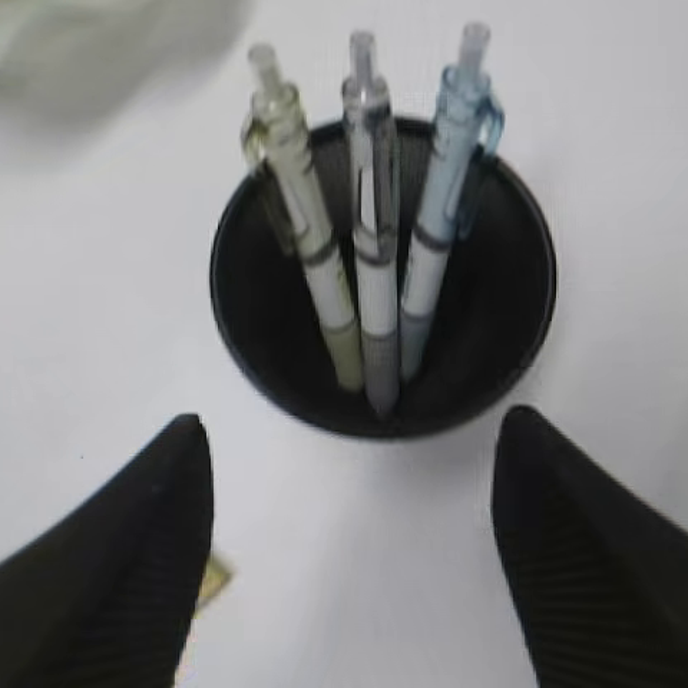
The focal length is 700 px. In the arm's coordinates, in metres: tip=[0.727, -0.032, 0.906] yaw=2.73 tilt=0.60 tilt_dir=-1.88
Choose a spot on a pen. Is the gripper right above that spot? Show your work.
Pen: pixel (274, 135)
Spot straight below the gripper: (373, 449)
Offset right in the picture ≈ -0.017 m
Offset up in the picture ≈ 0.067 m
Picture right, in the arm's axes = (cos(yaw), sin(yaw)) = (cos(2.73), sin(2.73)) = (-0.916, 0.400)
Picture up, in the arm's axes = (-sin(yaw), cos(yaw)) = (-0.400, -0.916)
Move = offset right × picture right + offset up × picture up = -0.017 × (-0.916, 0.400) + 0.067 × (-0.400, -0.916) = (-0.011, -0.068) m
Goal = tip + move = (0.727, -0.032) + (-0.011, -0.068) = (0.716, -0.100) m
Distance to move = √((-0.011)² + (-0.068)²) = 0.069 m
Lined up (within 0.02 m)? 0.069 ≥ 0.02, so no
